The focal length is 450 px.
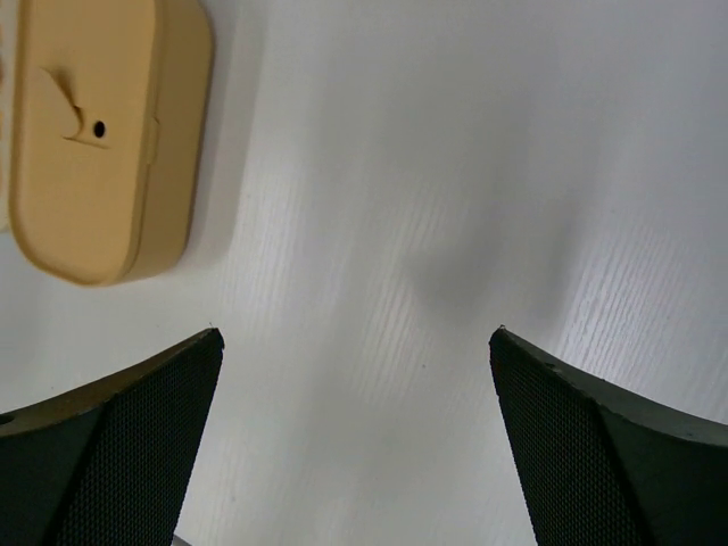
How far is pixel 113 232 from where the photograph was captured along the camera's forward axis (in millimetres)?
255

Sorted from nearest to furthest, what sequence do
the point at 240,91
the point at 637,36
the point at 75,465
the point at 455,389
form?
1. the point at 75,465
2. the point at 637,36
3. the point at 455,389
4. the point at 240,91

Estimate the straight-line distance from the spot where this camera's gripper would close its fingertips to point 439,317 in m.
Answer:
0.104

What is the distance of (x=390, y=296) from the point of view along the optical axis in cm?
25.1

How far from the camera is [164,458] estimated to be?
10.8cm

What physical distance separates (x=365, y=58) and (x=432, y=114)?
0.049 meters

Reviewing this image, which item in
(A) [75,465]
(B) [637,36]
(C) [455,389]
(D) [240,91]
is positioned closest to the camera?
(A) [75,465]

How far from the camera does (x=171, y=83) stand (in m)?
0.244

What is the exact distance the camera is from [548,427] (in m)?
0.105

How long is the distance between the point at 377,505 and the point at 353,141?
0.217 meters

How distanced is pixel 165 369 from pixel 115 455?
0.025 meters

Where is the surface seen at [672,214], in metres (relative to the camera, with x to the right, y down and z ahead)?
(0.140, -0.028, 0.199)

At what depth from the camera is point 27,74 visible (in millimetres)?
264

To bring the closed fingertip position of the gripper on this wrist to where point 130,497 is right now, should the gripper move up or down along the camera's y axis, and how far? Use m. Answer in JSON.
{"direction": "down", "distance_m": 0.026}

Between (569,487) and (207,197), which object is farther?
(207,197)

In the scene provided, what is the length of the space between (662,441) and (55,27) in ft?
1.091

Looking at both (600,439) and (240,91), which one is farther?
(240,91)

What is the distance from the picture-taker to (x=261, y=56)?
261mm

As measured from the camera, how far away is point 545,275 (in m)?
0.221

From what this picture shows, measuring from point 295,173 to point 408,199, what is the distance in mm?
71

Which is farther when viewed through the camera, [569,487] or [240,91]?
[240,91]

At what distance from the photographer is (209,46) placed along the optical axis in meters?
0.266

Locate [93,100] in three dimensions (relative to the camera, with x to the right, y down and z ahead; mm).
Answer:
(-152, -99, 248)

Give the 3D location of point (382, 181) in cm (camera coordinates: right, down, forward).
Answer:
(1.0, -5.2, 24.4)

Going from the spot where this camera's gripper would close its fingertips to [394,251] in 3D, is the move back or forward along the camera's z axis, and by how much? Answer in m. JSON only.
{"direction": "forward", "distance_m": 0.098}

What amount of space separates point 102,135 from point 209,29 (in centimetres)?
9.1

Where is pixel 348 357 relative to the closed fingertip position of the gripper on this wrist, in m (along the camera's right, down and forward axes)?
(-0.005, 0.028, 0.116)
